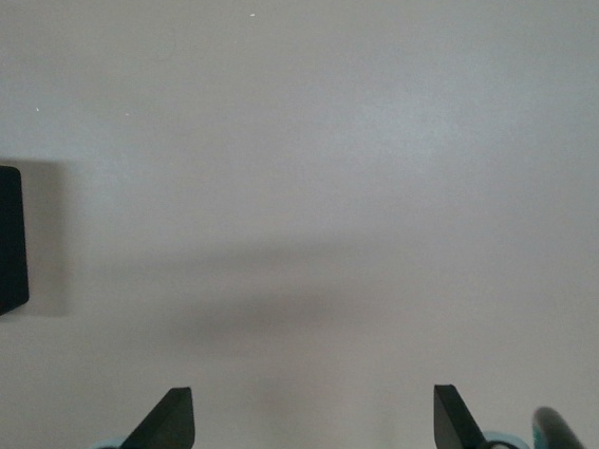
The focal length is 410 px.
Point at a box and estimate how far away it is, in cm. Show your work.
Location: (10, 237)
Endpoints: (14, 167), (14, 309)
Span in pixels = 309 - 167 = 142 px
True span: about 22.2 cm
Distance = focal length * true span / span in pixels = 410 * 22.2 / 142 = 64.1 cm
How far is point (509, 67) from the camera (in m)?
0.589
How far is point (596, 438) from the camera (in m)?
0.681
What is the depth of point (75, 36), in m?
0.608
